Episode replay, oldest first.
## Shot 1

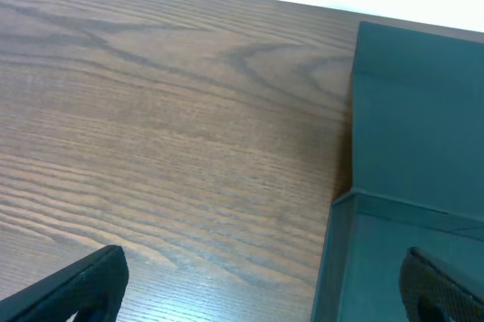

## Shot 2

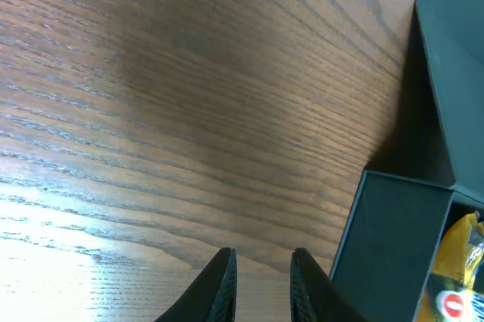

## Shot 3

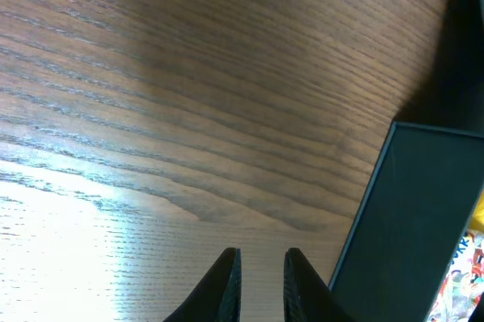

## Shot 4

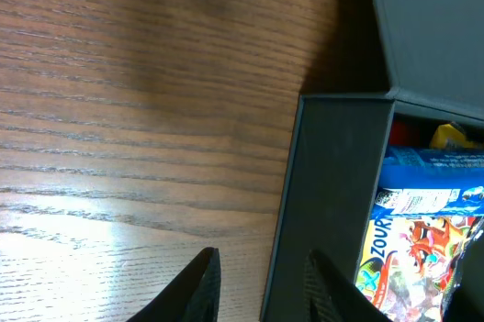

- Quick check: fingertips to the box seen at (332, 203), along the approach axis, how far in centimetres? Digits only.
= 7.1
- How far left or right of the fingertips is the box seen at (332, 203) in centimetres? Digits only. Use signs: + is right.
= 4.2
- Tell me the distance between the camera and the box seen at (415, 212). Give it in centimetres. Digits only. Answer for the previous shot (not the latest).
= 21.0
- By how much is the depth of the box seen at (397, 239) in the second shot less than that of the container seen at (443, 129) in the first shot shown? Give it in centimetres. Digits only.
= 7.5
